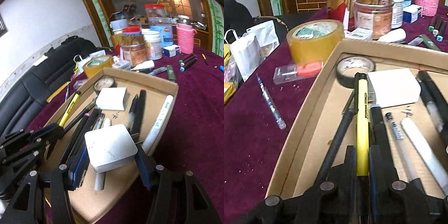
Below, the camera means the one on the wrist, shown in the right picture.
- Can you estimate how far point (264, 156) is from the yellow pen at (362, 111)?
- around 0.130 meters
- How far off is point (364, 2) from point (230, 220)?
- around 0.397 meters
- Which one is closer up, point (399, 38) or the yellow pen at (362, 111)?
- the yellow pen at (362, 111)
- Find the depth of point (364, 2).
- around 0.292 meters
